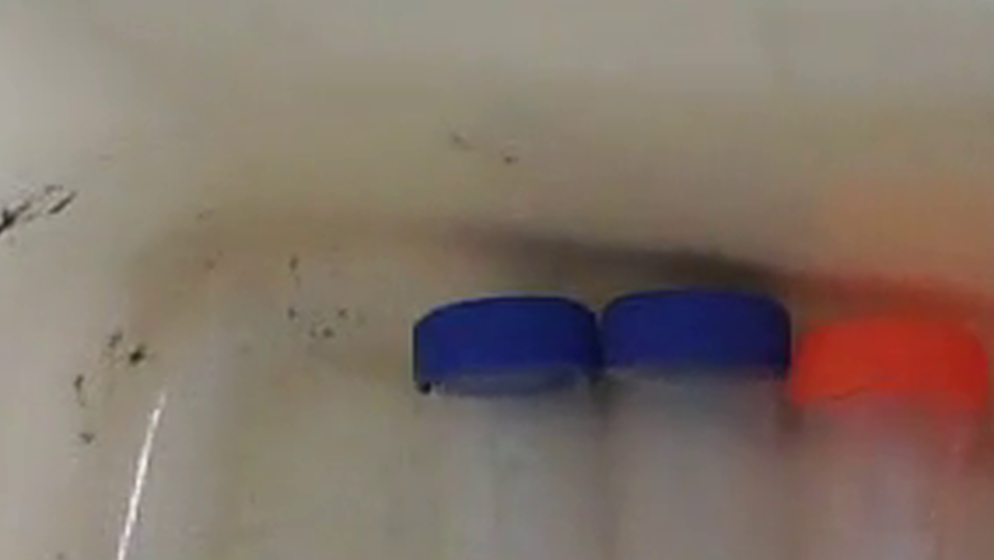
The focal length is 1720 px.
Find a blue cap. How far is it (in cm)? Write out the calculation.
Position in the image: (523, 341)
Endpoints: (414, 344), (596, 344)
Apparent size = 596 − 414 = 182 px
True size ≈ 3.3 cm
Distance from the camera = focal length × true size ÷ apparent size = 1720 × 3.3 ÷ 182 = 31.2 cm
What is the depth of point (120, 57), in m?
0.255
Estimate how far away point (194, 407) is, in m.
0.346
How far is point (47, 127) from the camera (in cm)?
27.1
